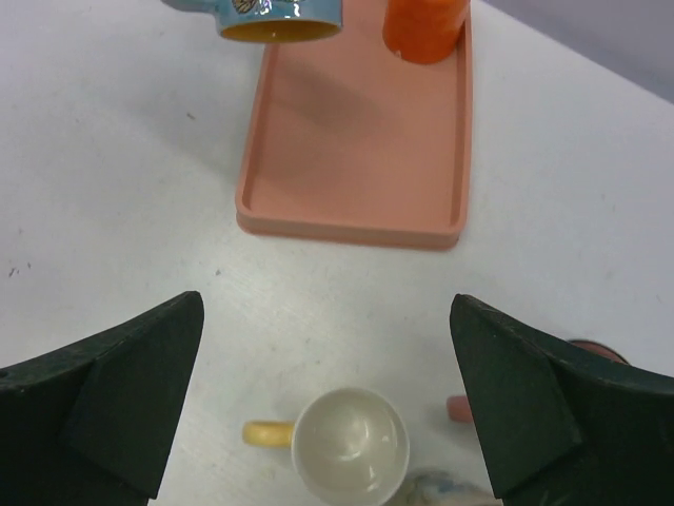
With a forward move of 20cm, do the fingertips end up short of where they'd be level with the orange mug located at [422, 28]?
Yes.
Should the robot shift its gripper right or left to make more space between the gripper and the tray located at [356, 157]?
left
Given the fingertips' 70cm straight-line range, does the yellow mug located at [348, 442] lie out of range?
No.
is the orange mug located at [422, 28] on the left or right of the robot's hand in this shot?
right
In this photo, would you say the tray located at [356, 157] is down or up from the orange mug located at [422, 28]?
down
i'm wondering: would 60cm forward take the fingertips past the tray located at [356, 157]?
Yes.
